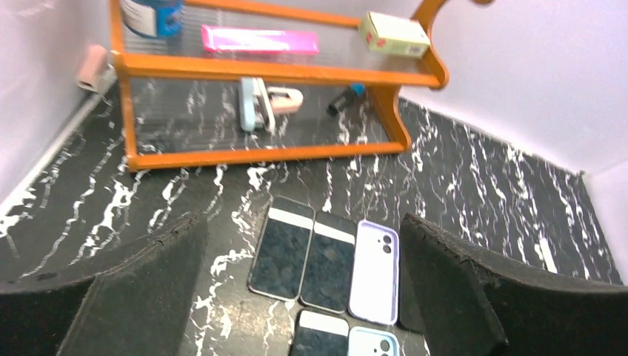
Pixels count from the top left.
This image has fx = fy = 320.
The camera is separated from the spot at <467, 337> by 87 millimeters.
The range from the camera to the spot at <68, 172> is 409 millimeters.
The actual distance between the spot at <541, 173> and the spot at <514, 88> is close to 248 millimeters.
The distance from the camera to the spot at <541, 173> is 807 millimeters.
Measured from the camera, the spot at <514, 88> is 716 millimeters away.
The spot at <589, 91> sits 691 millimeters from the camera.
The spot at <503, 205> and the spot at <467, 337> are 712 millimeters apart.
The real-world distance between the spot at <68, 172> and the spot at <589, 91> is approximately 984 millimeters.
